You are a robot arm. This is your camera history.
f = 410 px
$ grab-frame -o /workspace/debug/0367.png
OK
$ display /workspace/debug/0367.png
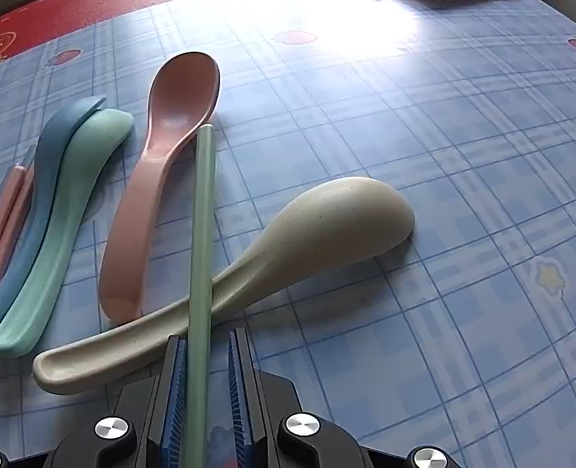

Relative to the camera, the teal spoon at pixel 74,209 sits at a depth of 15.8 centimeters.
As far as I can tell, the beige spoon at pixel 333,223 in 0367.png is 13.7 centimeters from the camera.
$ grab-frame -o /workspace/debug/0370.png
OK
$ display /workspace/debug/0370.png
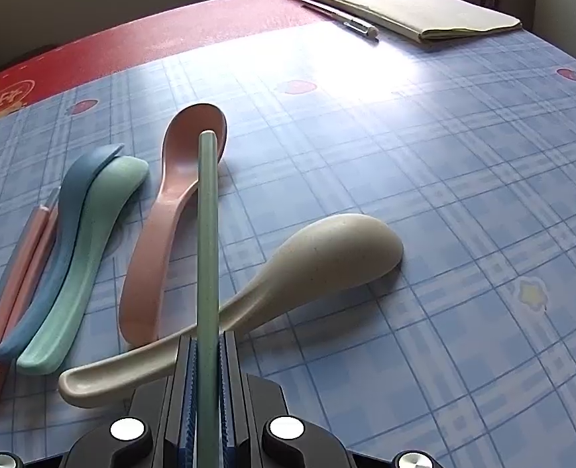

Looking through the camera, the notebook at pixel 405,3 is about 40.6 centimeters away.
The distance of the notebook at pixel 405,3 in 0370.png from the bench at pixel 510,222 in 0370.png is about 34.1 centimeters.
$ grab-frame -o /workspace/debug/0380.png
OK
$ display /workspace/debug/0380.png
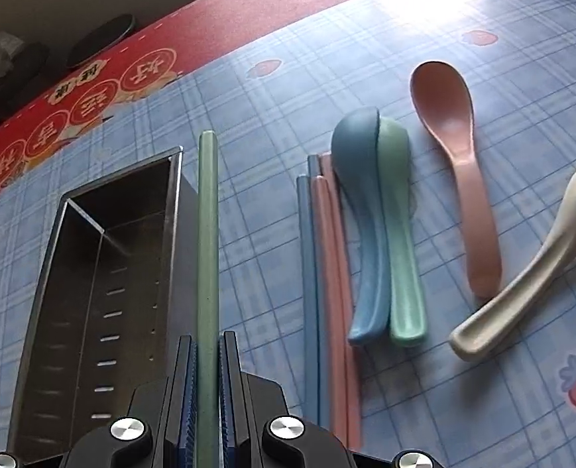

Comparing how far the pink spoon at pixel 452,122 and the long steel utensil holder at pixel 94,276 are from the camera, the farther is the long steel utensil holder.
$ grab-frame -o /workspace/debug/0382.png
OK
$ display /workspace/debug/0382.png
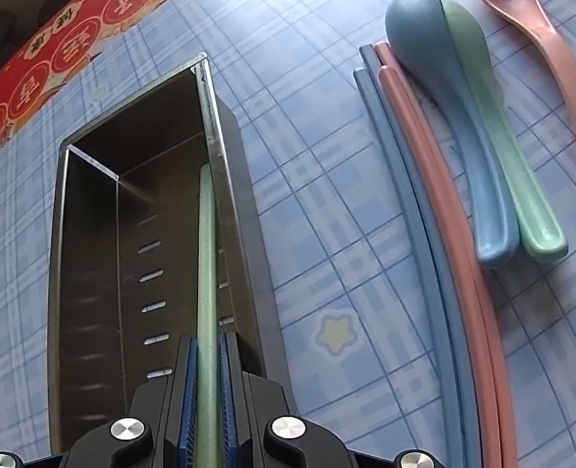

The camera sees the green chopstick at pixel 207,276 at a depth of 13.4 centimeters.
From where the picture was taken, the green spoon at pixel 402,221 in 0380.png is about 19.8 centimeters away.
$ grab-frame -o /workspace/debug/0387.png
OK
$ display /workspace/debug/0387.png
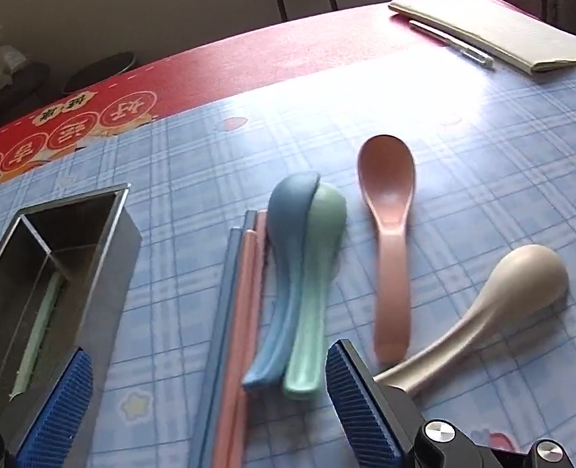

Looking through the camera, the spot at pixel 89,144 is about 38.6 centimeters away.
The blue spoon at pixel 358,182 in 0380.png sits 20.9 centimeters from the camera.
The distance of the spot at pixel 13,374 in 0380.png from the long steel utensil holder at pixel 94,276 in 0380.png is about 9.4 centimeters.
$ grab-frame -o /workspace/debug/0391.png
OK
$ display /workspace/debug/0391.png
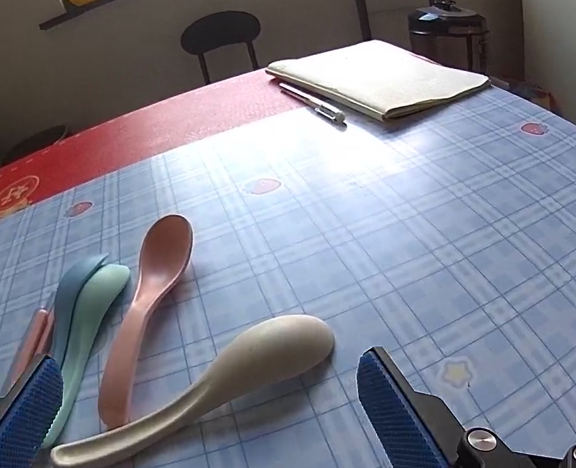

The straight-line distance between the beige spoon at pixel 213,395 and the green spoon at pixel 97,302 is 10.2 centimeters.
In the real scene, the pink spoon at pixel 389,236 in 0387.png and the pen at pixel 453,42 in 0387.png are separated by 32.0 centimeters, point to point.
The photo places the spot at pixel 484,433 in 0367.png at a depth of 10.8 centimeters.
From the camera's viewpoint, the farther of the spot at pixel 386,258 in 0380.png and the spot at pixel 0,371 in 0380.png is the spot at pixel 0,371 in 0380.png.
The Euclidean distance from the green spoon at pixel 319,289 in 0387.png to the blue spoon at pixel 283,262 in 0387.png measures 2.4 centimeters.
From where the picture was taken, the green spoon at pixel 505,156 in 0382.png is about 14.0 centimeters away.
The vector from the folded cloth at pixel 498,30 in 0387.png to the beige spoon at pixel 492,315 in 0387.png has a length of 40.3 centimeters.
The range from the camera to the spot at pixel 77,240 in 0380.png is 24.4 centimeters.
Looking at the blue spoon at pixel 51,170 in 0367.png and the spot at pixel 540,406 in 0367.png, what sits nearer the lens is the spot at pixel 540,406 in 0367.png.
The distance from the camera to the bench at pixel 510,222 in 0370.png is 18.2 centimeters.
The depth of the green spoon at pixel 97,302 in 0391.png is 22.4 centimeters.
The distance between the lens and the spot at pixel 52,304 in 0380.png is 20.6 centimeters.
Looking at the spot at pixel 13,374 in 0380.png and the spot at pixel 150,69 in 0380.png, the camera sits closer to the spot at pixel 13,374 in 0380.png.
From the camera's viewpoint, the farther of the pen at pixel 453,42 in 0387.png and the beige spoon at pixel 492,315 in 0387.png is the pen.
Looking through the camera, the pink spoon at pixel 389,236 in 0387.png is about 20.4 centimeters away.
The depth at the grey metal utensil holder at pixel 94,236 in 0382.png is 19.0 centimeters.
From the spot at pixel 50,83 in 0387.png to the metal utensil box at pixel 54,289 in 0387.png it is 115.3 centimeters.
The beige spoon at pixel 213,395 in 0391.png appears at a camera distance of 17.1 centimeters.
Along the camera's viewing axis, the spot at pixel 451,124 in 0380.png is 21.6 centimeters out.
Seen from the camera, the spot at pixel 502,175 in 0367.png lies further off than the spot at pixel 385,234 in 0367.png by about 3.2 centimeters.
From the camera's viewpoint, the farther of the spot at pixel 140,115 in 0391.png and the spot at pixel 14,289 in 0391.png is the spot at pixel 140,115 in 0391.png.
